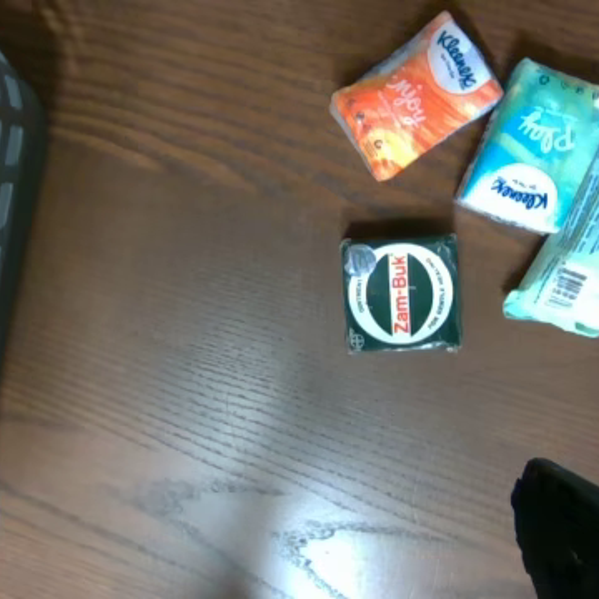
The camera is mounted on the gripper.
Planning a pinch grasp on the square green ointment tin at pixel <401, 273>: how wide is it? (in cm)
Roughly 6.0 centimeters.
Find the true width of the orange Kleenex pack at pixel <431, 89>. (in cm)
Best guess: 4.9 centimeters.
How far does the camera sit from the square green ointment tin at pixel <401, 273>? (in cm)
Maybe 29.3 centimeters.
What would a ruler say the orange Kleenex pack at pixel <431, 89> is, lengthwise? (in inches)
It's about 3.0 inches long.
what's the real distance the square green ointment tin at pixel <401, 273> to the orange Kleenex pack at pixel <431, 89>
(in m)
Just about 0.095 meters.
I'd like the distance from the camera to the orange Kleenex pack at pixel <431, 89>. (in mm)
About 268 millimeters.
